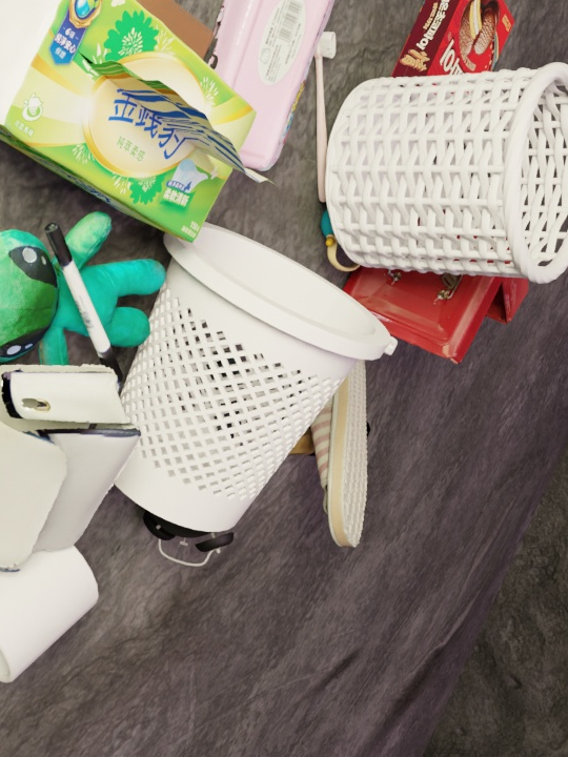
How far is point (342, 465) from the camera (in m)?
1.054
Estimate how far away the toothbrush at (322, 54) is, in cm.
88.9
